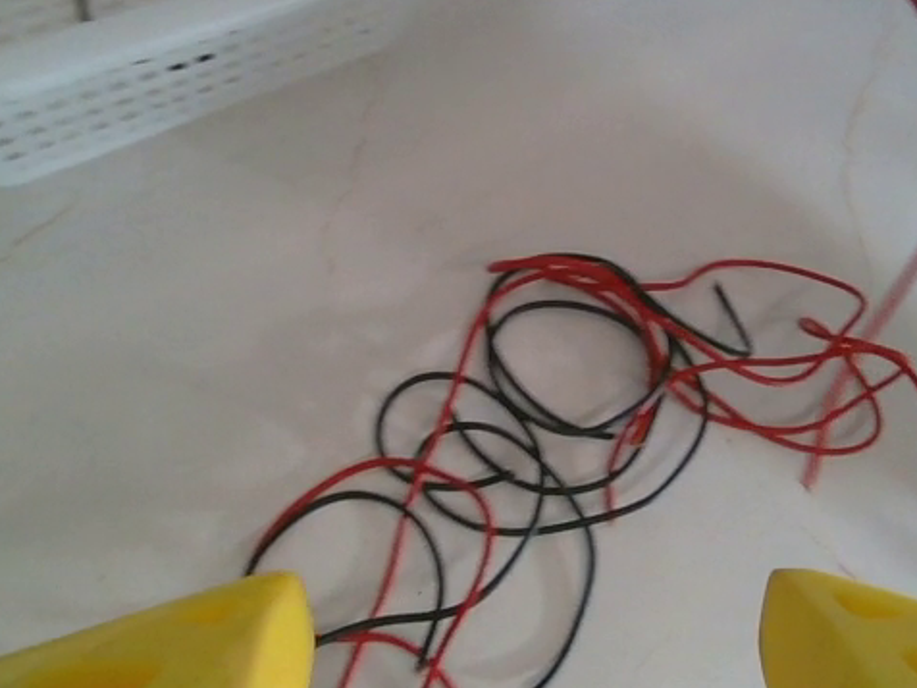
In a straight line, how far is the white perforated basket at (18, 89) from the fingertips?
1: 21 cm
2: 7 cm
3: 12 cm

1: 21 cm

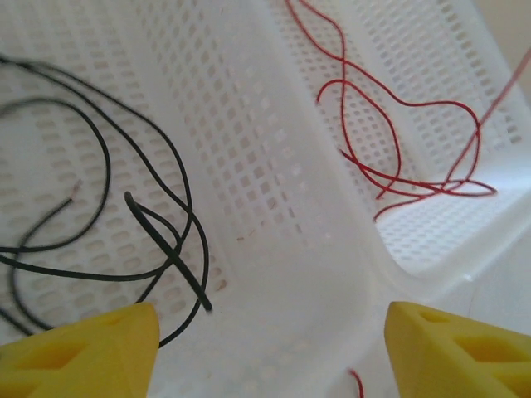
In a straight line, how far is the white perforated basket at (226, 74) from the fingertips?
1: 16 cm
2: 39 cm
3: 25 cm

1: 16 cm

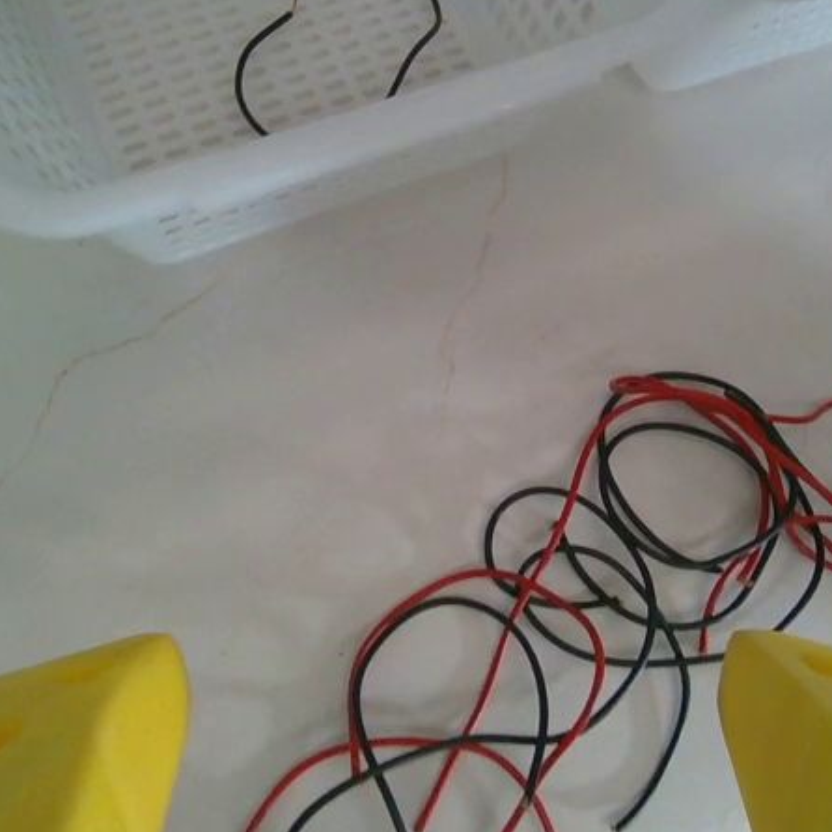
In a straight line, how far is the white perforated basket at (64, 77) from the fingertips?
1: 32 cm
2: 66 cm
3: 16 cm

1: 32 cm

